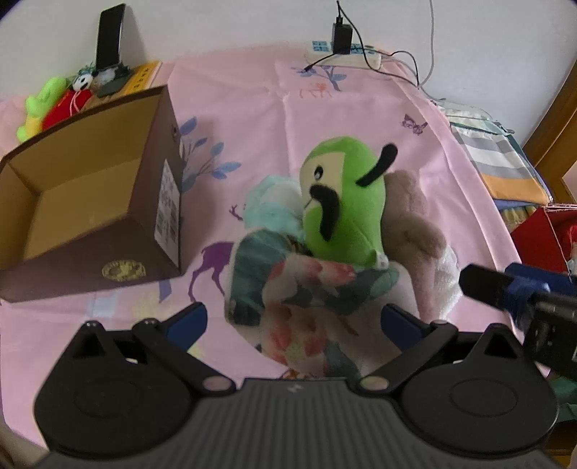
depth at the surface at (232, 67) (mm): 471
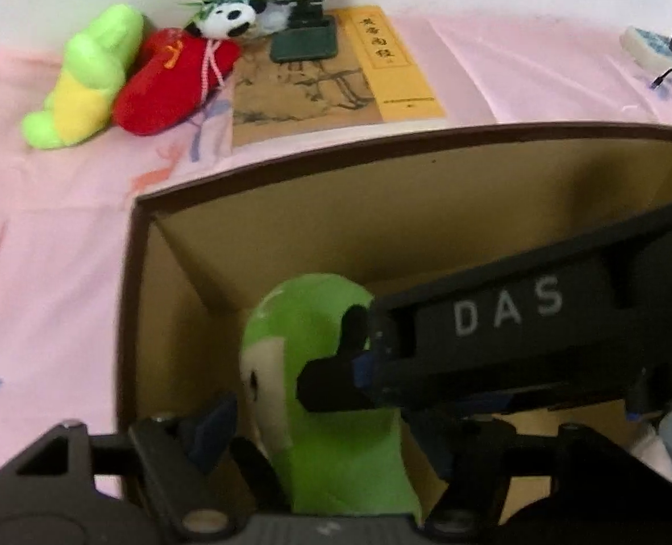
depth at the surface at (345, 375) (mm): 114
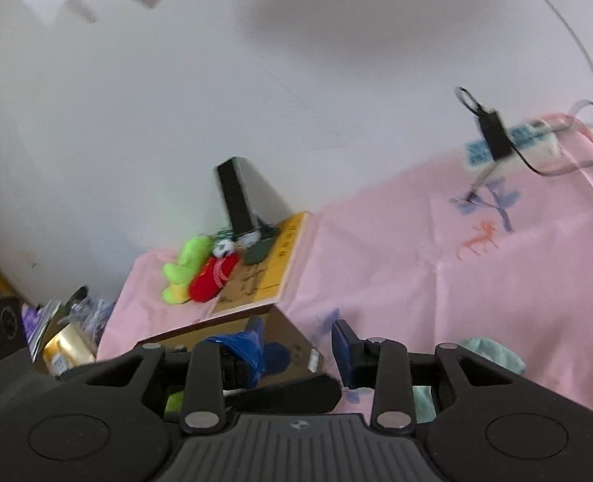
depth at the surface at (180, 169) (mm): 741
